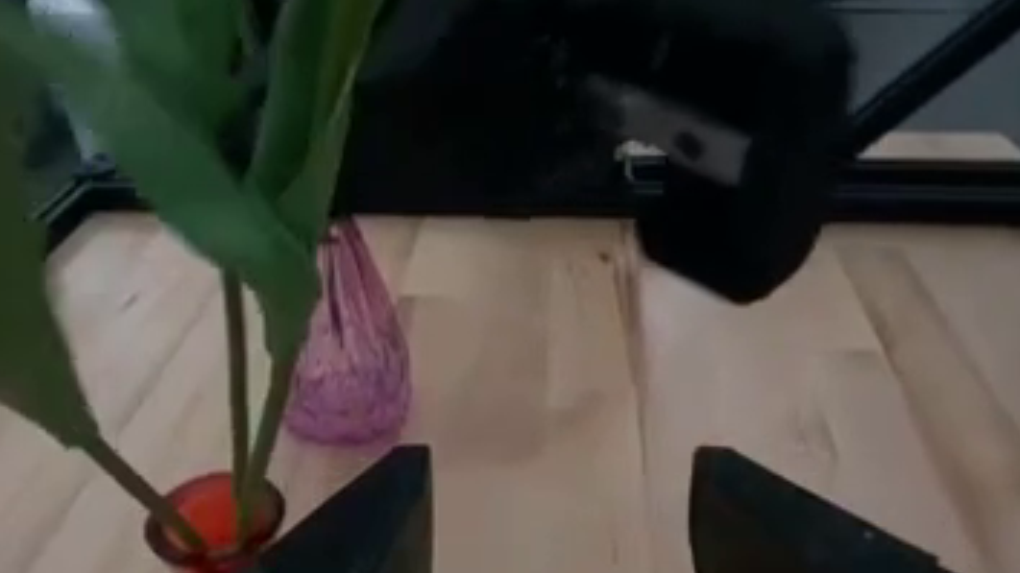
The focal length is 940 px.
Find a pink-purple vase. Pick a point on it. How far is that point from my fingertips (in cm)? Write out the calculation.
Where the fingertips would meet: at (576, 497), depth ≈ 11.0 cm
Pink-purple vase: at (352, 381), depth ≈ 44.8 cm
Ahead = object depth - fingertip depth = 44.8 - 11.0 = 33.8 cm
Right of the fingertips ≈ -7.6 cm
Down from the fingertips ≈ 0.4 cm
Total distance = sqrt(ahead^2 + right^2 + down^2) = sqrt(33.8^2 + (-7.6)^2 + 0.4^2) = 34.6 cm
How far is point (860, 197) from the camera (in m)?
0.648
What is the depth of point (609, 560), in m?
0.388
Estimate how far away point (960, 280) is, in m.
0.582
